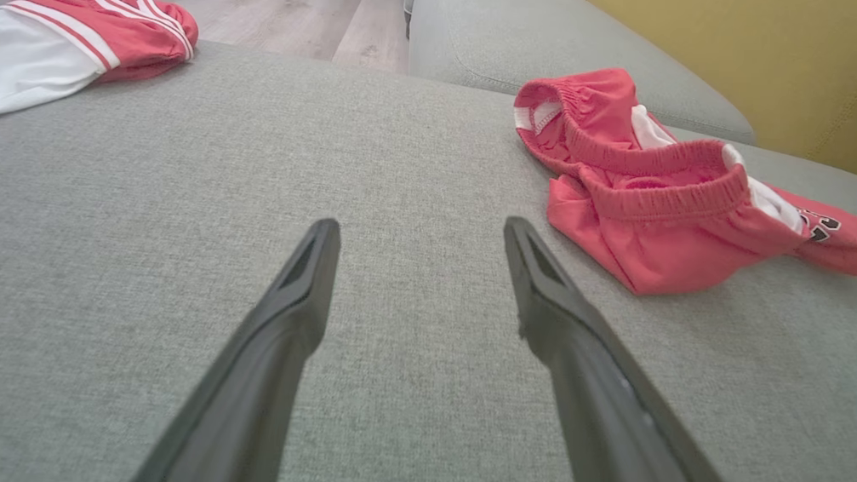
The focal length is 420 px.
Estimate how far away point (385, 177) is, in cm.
25.9
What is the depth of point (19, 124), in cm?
24.1
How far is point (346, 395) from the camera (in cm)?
15.8
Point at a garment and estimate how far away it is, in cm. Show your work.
Location: (666, 197)
Endpoints: (630, 290), (723, 142)
Span in pixels = √((723 − 630)² + (290 − 142)²) = 175 px
True span ≈ 8.9 cm
Distance = focal length × true span ÷ span in pixels = 420 × 8.9 ÷ 175 = 21.4 cm
